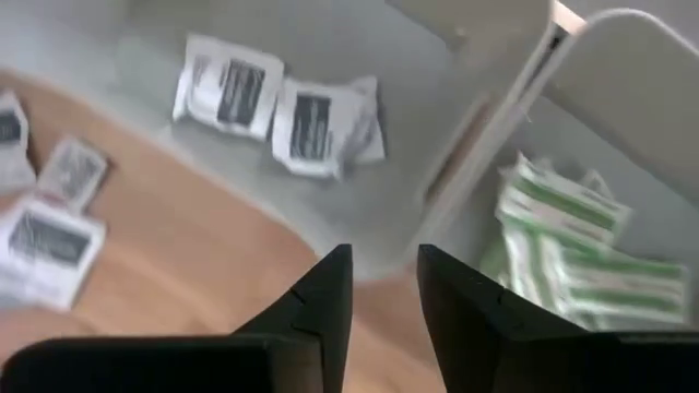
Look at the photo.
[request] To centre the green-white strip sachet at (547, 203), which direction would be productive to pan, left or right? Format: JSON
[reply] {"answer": "right"}
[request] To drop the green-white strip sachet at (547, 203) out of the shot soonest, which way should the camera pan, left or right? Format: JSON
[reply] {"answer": "left"}
